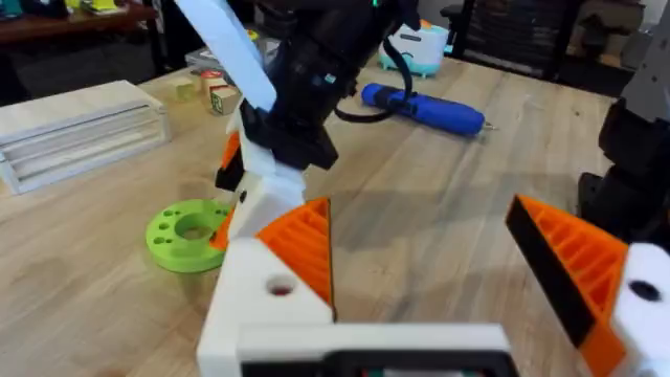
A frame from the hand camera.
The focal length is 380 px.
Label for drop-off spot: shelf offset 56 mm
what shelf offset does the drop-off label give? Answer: The label gives a shelf offset of 56 mm.
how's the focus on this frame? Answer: a bit soft overall
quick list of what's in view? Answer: green ring, white slatted crate, blue screwdriver-like tool, small wooden blocks, robot grippers
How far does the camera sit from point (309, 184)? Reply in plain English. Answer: Looks like 47.2 cm.
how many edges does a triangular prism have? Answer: 9 edges
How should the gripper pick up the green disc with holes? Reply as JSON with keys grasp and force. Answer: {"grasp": "pinch the outer rim from opposite sides", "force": "light to moderate"}
